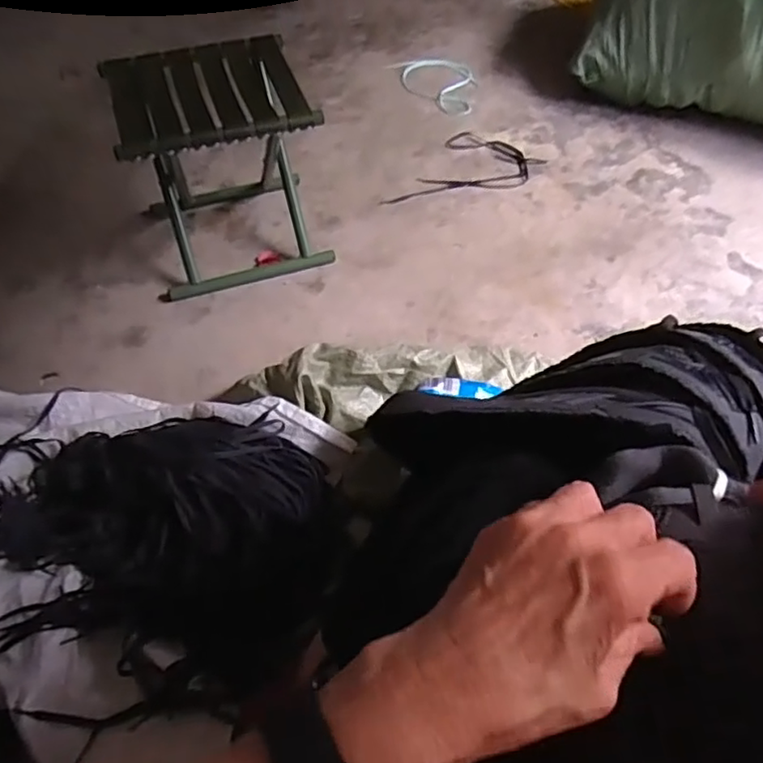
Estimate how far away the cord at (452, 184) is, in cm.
133.9
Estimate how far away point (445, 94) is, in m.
1.516
